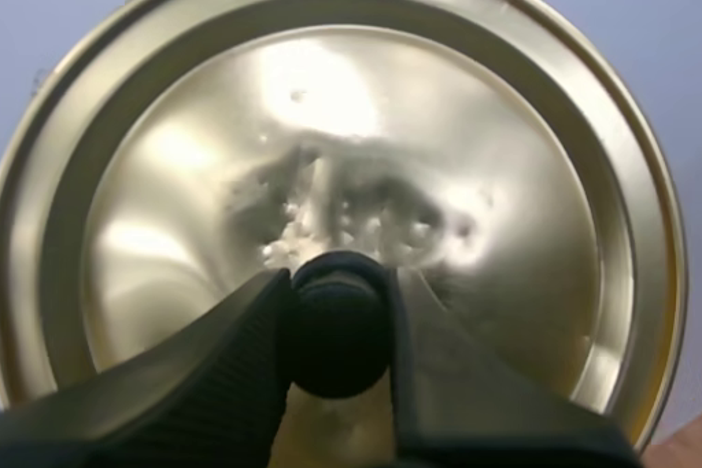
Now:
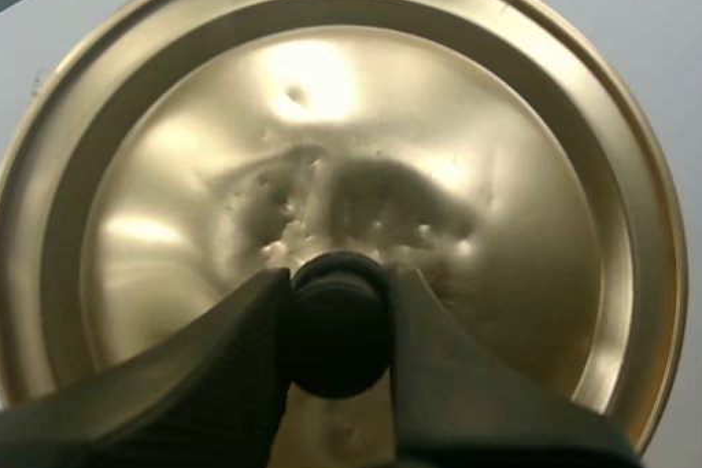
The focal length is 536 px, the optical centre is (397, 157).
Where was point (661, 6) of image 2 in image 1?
out of view
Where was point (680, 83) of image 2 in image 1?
out of view
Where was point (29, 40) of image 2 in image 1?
out of view
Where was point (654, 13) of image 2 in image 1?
out of view
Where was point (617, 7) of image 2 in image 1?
out of view
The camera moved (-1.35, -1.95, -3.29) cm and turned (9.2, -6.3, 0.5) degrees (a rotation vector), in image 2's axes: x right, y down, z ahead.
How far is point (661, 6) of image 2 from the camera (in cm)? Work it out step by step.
In image 1: out of view, so can't triangulate
Depth by eye: about 39.6 cm
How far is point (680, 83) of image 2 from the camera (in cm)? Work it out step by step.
In image 1: out of view, so can't triangulate
Depth by eye: about 40.1 cm
